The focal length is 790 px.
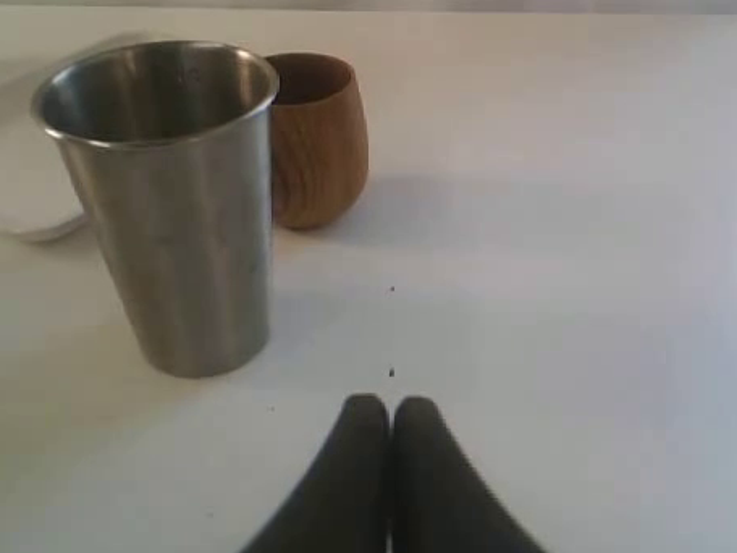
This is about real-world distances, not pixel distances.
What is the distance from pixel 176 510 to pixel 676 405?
0.654 feet

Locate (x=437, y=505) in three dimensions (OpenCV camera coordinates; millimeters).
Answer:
(7, 24, 86)

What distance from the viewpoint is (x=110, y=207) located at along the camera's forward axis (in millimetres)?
277

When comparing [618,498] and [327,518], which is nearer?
[327,518]

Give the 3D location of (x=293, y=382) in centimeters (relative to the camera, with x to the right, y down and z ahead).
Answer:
(-3.2, 4.5, 34.2)

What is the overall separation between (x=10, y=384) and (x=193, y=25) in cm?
44.9

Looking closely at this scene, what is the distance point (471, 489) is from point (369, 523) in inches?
0.48

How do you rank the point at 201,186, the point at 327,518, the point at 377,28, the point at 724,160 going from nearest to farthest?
the point at 327,518
the point at 201,186
the point at 724,160
the point at 377,28

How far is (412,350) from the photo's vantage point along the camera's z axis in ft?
1.170

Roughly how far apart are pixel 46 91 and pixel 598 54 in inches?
18.28

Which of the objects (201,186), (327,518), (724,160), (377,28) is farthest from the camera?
(377,28)

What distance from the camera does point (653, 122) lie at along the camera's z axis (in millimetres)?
529

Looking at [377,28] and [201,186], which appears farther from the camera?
[377,28]

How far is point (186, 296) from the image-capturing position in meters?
0.309

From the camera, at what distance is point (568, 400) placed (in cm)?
32.9

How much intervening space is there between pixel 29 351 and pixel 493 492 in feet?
0.707

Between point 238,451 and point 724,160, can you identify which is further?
point 724,160

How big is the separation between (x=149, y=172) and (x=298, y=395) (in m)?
0.120

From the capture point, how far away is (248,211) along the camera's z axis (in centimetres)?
30.1

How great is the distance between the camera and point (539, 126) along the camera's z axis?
52.8 cm

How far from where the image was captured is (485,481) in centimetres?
29.7

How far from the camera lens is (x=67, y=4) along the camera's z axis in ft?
2.490

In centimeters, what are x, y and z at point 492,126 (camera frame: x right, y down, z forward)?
(8.3, -10.1, 53.3)
